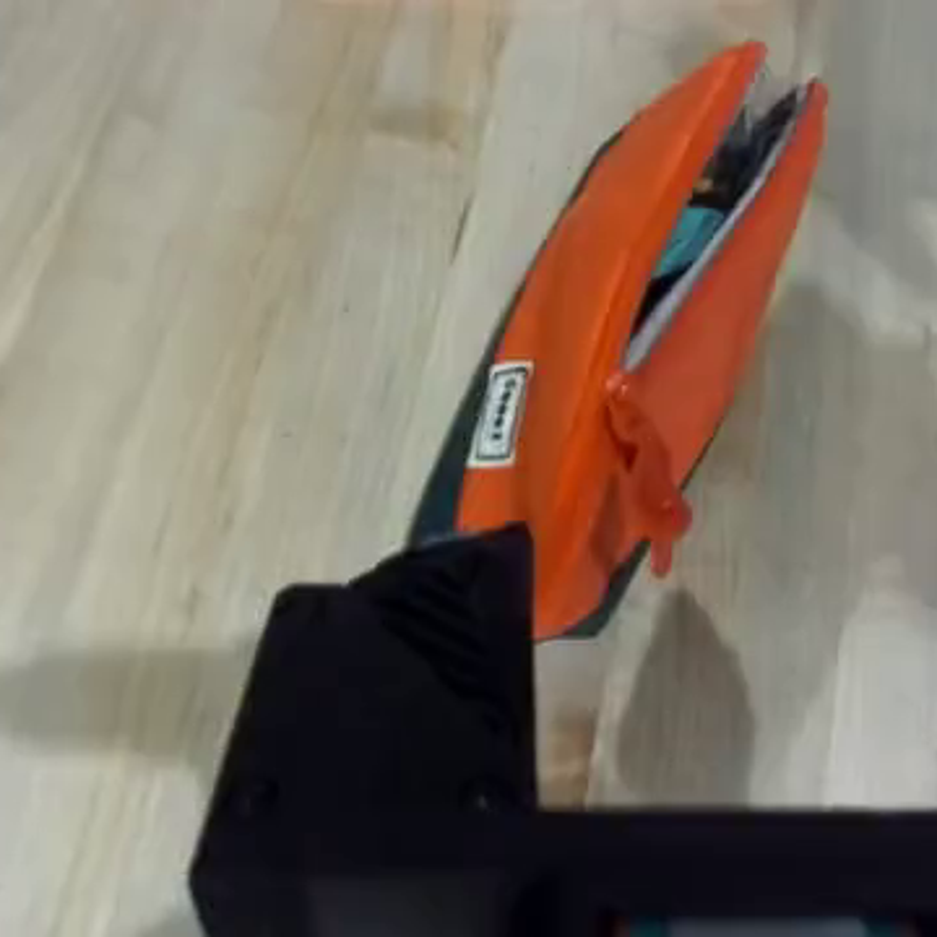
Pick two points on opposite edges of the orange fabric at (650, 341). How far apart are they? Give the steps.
True size ≈ 7.7 cm
Endpoints: (522, 295), (737, 373)
Size in the image = √((737 − 522)² + (373 − 295)²) = 229 px
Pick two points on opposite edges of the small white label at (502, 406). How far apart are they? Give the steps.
True size ≈ 3.7 cm
Endpoints: (490, 468), (511, 363)
Size in the image = √((511 − 490)² + (468 − 363)²) = 107 px
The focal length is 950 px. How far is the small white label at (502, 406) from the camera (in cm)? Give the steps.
Depth = focal length × true size ÷ size in the image = 950 × 3.7 ÷ 107 = 32.9 cm
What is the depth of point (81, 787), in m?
0.296
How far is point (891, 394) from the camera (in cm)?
40.8
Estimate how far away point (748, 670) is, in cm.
35.9
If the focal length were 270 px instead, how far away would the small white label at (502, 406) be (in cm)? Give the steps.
Depth = focal length × true size ÷ size in the image = 270 × 3.7 ÷ 107 = 9.3 cm
